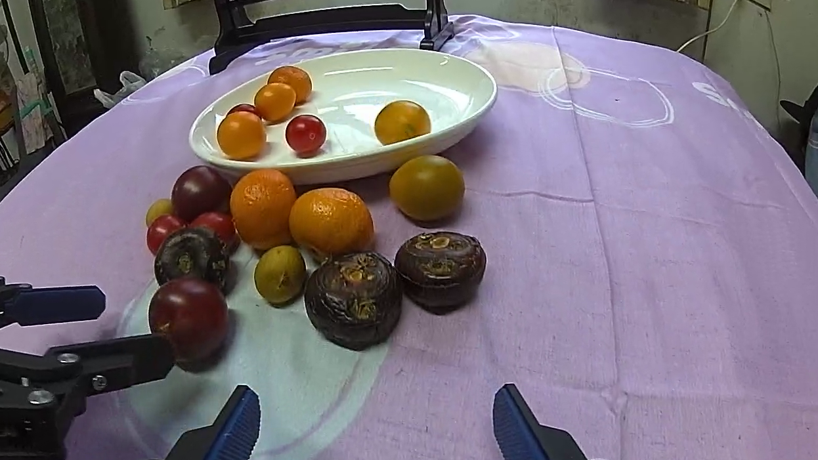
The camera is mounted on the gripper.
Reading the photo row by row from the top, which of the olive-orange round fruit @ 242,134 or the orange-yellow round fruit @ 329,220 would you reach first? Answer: The olive-orange round fruit
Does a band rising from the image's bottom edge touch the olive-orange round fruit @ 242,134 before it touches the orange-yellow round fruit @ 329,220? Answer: No
